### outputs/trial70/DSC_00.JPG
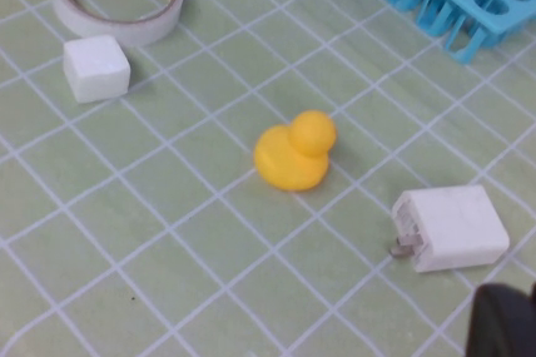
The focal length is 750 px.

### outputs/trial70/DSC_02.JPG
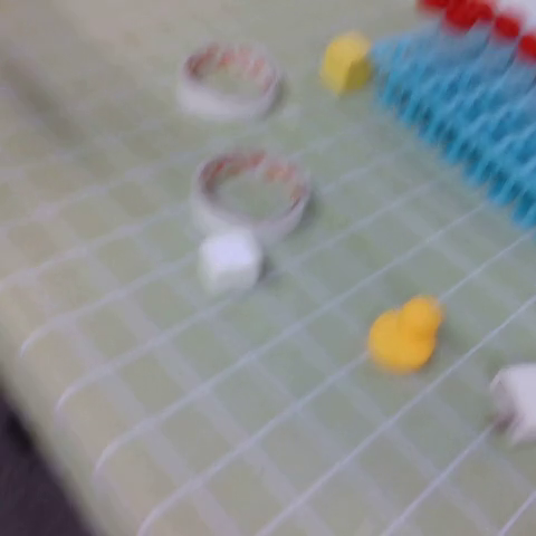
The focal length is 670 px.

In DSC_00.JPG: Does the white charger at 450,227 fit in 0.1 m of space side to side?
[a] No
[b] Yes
[b]
